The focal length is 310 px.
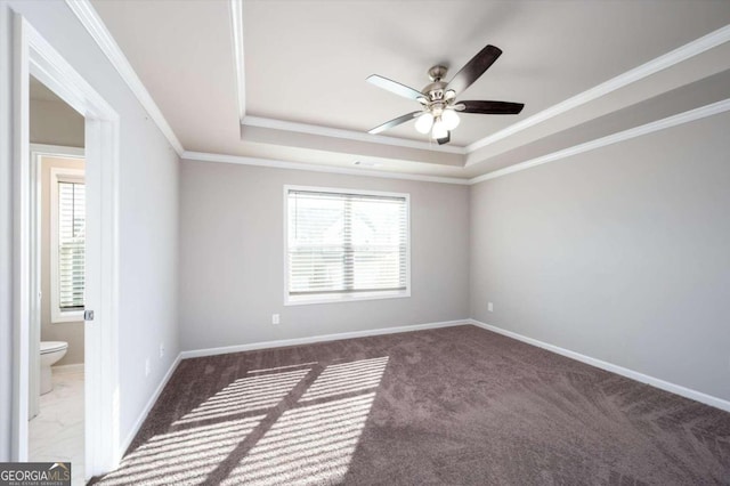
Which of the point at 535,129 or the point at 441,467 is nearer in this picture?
the point at 441,467

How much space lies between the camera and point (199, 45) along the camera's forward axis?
5.79 feet

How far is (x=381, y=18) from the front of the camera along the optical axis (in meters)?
1.91

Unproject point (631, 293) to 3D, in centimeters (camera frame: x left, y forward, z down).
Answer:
(-264, 308, 50)

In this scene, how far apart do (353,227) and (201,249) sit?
1958 mm

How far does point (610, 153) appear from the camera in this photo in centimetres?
323

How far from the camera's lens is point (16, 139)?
3.39 ft

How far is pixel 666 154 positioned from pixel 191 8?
382 centimetres

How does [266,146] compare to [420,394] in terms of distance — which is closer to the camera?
[420,394]

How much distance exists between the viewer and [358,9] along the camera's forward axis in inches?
72.1

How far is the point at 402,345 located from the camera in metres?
4.07

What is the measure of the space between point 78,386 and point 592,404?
4637 mm

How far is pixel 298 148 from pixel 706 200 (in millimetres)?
3766

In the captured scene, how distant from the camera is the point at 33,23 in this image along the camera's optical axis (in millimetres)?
1139

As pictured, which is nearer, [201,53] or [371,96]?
[201,53]

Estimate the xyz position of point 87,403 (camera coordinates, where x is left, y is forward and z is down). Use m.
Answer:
(1.57, 1.76, 0.91)

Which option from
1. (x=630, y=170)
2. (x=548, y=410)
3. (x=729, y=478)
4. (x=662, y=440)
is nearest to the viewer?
(x=729, y=478)

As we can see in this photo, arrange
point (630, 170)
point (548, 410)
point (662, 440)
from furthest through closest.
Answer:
1. point (630, 170)
2. point (548, 410)
3. point (662, 440)

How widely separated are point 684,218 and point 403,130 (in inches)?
108

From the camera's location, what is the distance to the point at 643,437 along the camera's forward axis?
212 centimetres

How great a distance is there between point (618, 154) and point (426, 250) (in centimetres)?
256

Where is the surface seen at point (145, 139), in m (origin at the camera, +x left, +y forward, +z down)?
(1.67, 2.37, -0.79)

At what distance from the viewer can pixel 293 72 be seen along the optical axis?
2.46 metres
